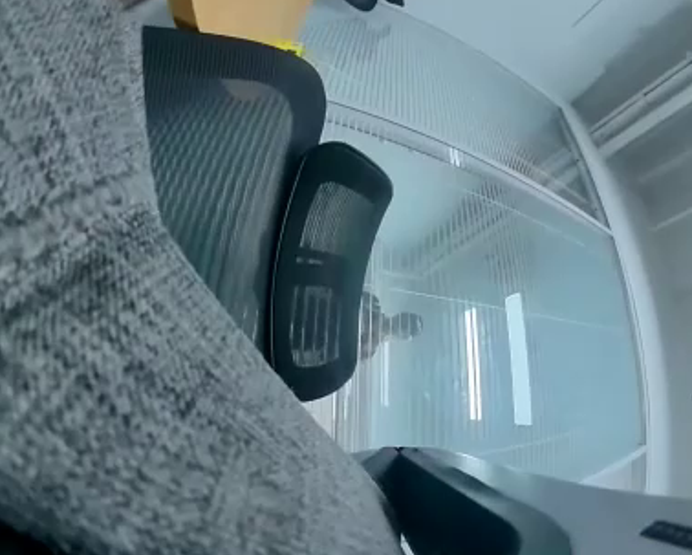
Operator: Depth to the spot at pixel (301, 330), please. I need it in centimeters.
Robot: From the viewpoint of this photo, the spot at pixel (301, 330) is 39.6 centimeters away.
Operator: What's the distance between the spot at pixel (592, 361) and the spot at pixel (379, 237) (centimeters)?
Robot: distance from the spot at pixel (592, 361) to the spot at pixel (379, 237) is roughly 87.8 centimeters
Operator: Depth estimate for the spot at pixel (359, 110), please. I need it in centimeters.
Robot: The spot at pixel (359, 110) has a depth from the camera of 76.8 centimeters.
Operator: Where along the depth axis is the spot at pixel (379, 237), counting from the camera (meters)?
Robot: Seen from the camera, the spot at pixel (379, 237) lies at a depth of 0.656 meters.
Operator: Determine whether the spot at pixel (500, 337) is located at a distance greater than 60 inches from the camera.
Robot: no
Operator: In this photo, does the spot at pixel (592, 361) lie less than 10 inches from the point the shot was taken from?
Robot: no
